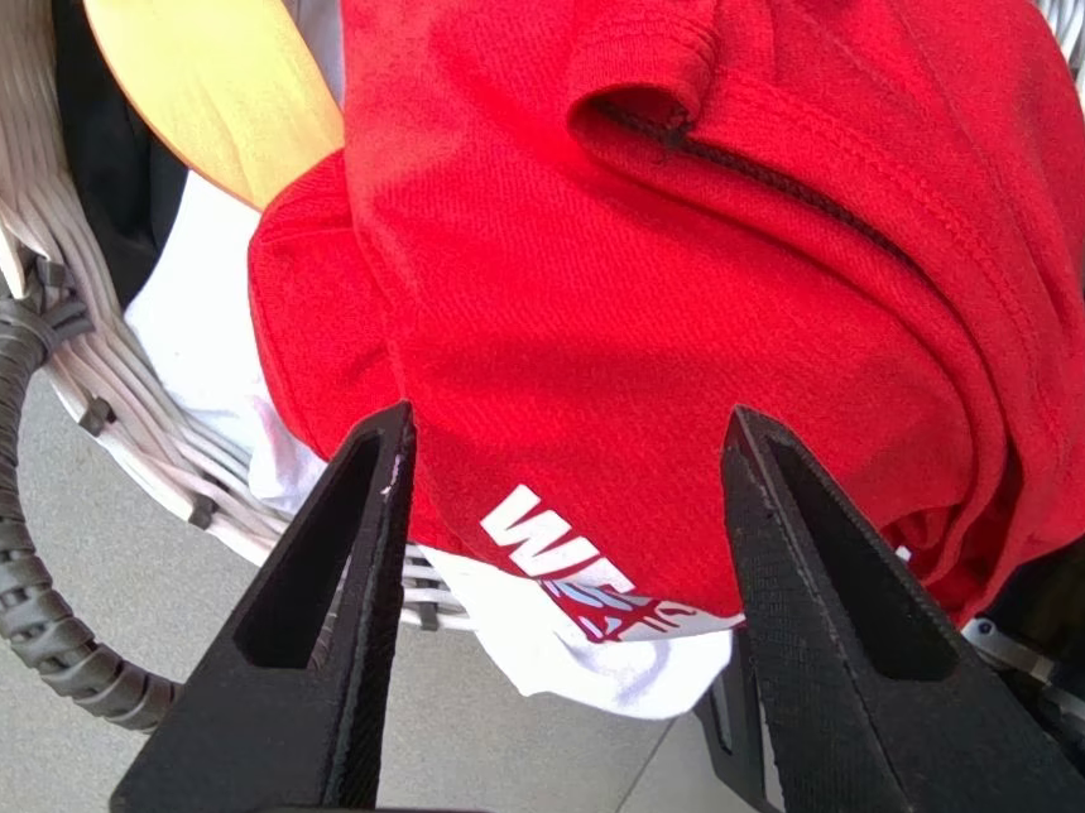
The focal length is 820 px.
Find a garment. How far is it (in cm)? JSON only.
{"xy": [649, 254], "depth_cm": 16.4}
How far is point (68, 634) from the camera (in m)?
0.169
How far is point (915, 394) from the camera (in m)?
0.176
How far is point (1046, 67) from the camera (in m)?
0.196
